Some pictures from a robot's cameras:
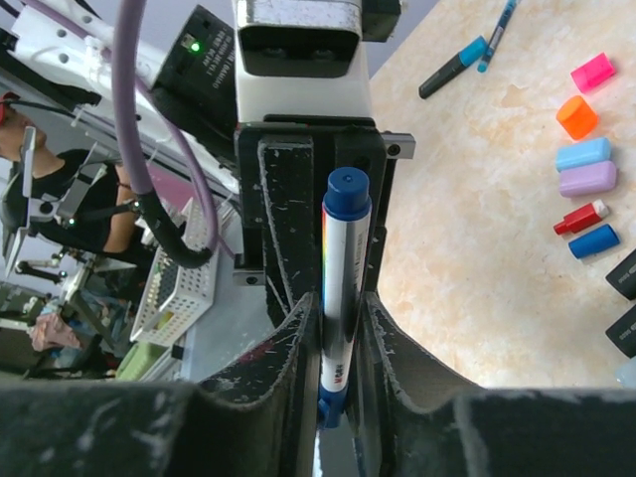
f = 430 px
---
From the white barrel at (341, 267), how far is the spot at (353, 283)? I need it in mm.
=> roughly 8 mm
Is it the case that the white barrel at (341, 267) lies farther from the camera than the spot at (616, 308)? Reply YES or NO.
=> NO
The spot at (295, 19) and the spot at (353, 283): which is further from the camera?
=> the spot at (295, 19)
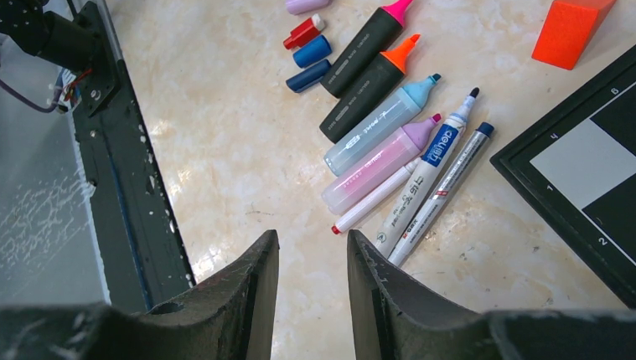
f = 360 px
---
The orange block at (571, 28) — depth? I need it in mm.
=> roughly 208 mm
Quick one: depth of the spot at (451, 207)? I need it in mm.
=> roughly 239 mm
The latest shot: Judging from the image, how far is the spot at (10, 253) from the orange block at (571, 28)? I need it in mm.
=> roughly 715 mm
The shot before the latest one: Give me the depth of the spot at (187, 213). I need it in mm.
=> roughly 1037 mm
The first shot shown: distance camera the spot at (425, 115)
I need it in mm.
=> roughly 571 mm
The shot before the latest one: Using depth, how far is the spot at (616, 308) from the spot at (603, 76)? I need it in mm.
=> roughly 213 mm
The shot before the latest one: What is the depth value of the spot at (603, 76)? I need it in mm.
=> roughly 359 mm
